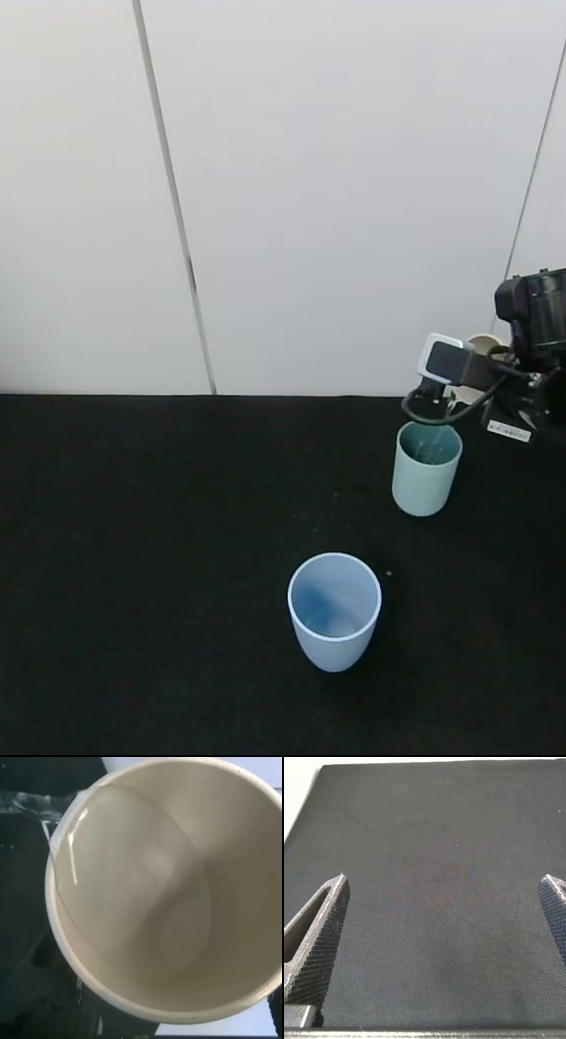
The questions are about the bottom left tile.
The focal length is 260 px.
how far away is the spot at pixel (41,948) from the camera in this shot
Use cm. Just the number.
8.3
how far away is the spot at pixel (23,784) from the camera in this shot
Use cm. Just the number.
20.9
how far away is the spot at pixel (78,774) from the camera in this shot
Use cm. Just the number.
22.9
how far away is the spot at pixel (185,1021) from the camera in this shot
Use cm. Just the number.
6.1
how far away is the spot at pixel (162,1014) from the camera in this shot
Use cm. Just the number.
6.1
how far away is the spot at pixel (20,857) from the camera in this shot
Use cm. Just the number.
22.2
